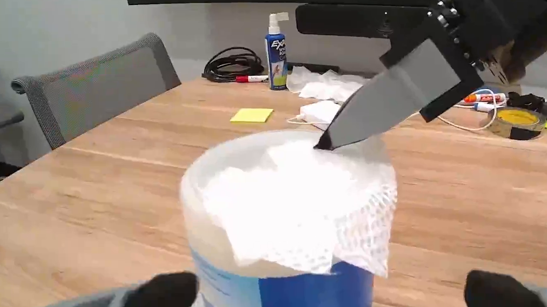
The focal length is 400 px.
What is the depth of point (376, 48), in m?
1.13
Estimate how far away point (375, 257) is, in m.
0.18
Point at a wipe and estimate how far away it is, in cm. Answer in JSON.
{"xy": [301, 210], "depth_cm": 17.7}
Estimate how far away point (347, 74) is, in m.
1.15
